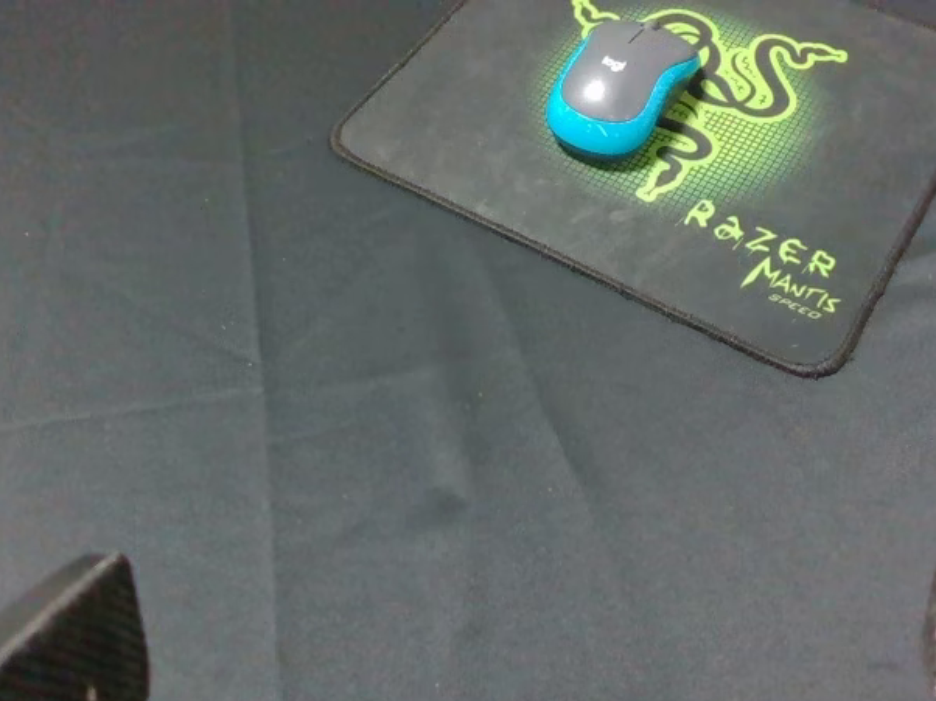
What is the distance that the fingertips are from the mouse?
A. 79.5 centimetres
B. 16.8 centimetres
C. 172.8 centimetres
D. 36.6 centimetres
D
